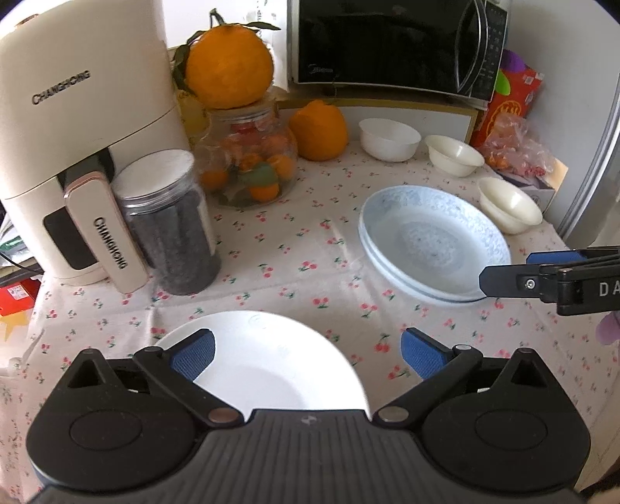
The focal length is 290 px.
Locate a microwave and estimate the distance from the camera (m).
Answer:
[391,43], 0.363 m

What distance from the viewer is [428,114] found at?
523 mm

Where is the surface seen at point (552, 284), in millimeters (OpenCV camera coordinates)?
(128, 11, 110)

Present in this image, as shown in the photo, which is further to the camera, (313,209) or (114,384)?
(313,209)

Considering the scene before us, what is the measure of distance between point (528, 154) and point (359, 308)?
0.744 m

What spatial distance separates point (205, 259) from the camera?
0.254 meters

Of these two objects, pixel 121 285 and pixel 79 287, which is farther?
pixel 79 287

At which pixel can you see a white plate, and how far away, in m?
[264, 365], 0.214 m

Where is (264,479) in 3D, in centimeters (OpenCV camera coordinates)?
(-0.8, 3.8, 4.0)

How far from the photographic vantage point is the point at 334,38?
0.340 metres

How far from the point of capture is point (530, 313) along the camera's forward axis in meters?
0.254

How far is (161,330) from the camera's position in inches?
9.16

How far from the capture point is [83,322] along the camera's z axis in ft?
0.755

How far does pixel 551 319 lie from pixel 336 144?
0.391m

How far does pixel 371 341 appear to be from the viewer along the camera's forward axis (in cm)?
23.6

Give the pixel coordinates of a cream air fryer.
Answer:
(74,147)

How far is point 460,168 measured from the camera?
41.3cm

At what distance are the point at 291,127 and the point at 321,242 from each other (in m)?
0.219

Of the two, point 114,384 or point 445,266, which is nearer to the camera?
point 114,384

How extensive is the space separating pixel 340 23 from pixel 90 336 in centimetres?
52.1

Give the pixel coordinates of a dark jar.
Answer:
(171, 221)

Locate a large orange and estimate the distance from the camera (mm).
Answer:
(229,66), 219 mm
